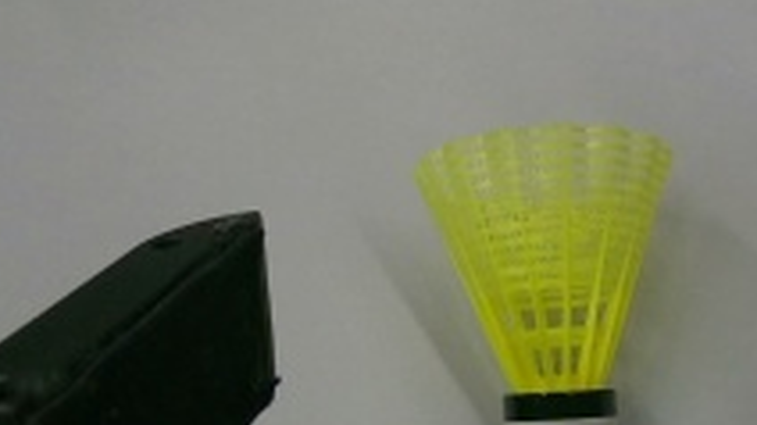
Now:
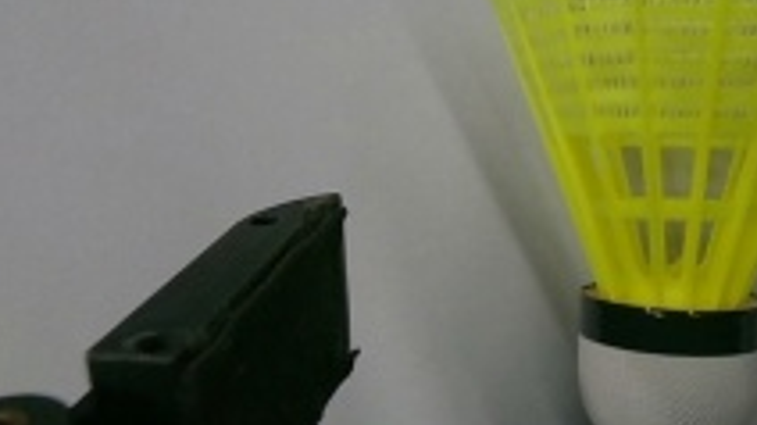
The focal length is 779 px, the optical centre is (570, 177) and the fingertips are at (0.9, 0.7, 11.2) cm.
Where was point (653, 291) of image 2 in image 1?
[546, 384]
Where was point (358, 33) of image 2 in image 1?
[336, 251]
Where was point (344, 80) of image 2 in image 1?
[327, 281]
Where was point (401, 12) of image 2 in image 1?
[366, 237]
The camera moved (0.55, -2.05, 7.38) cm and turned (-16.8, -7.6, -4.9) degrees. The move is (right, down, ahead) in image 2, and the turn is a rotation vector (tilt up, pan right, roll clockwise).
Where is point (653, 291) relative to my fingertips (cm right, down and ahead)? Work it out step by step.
Match in image 1: (546, 384)
Lens distortion: small
Without the rotation = (546, 384) rotated by (16.8, 7.6, 4.9) degrees = (642, 153)
Disparity in y = 153 - 291 = -138 px
Pixels from centre = 153 - 177 = -24 px
Depth = (focal length * move down - pixels from centre * move ahead) / disparity = (779 * (-2.05) - (-24) * 7.38) / (-138) = (-1596.95 - (-177.12)) / (-138) = -1419.83 / (-138) = 10.3 cm
Right of the camera = (x - centre x) * depth / focal length = (653 - 570) * 10.3 / 779 = 1.1 cm
Down from the camera = (y - centre y) * depth / focal length = (291 - 177) * 10.3 / 779 = 1.5 cm
Offset = (right, down, depth) - fingertips = (1.1, 1.5, 10.3) - (0.9, 0.7, 11.2) = (0.2, 0.8, -0.9) cm
Would closing now pinch that exact spot? yes
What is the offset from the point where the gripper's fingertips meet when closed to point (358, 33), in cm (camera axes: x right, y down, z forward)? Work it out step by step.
Match in image 1: (336, 251)
Lens distortion: small
Without the rotation = (336, 251) rotated by (16.8, 7.6, 4.9) degrees = (447, 6)
Disparity in x = 447 - 358 = 89 px
Pixels from centre = 447 - 570 = -123 px
Depth = (focal length * move right - pixels from centre * move ahead) / disparity = (779 * 0.55 - (-123) * 7.38) / 89 = (428.45 - (-907.74)) / 89 = 1336.19 / 89 = 15.0 cm
Right of the camera = (x - centre x) * depth / focal length = (358 - 570) * 15.0 / 779 = -4.1 cm
Down from the camera = (y - centre y) * depth / focal length = (33 - 177) * 15.0 / 779 = -2.8 cm
Offset = (right, down, depth) - fingertips = (-4.1, -2.8, 15.0) - (0.9, 0.7, 11.2) = (-5.0, -3.5, 3.8) cm
Would closing now pinch that exact spot? no
